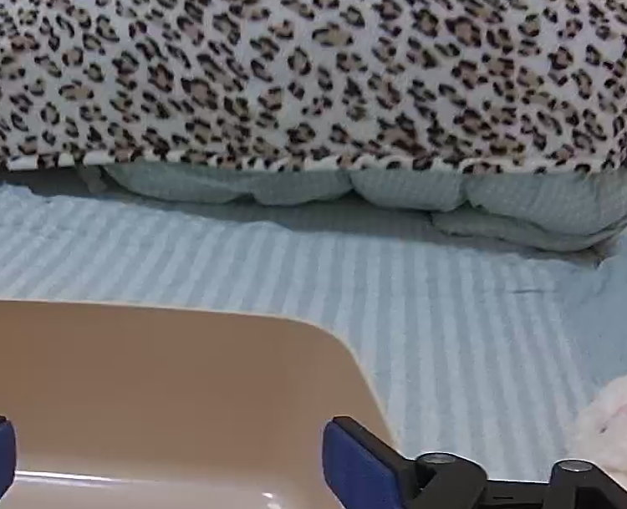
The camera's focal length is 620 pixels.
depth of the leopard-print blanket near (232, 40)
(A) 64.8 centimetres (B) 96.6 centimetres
A
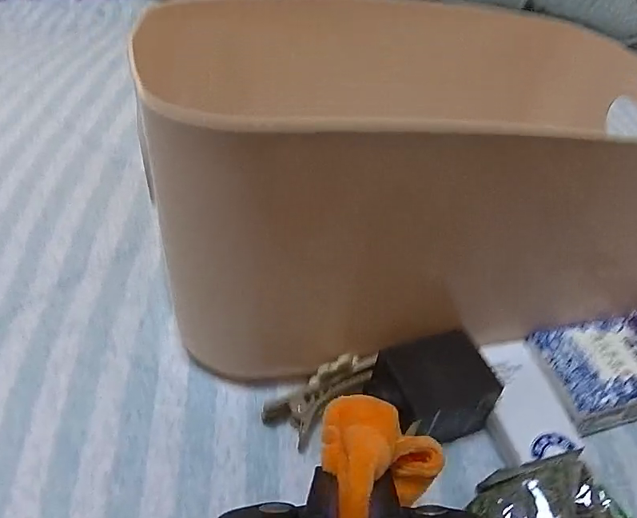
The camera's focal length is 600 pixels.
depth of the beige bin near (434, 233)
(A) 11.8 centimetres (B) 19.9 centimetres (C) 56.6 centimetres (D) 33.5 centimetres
B
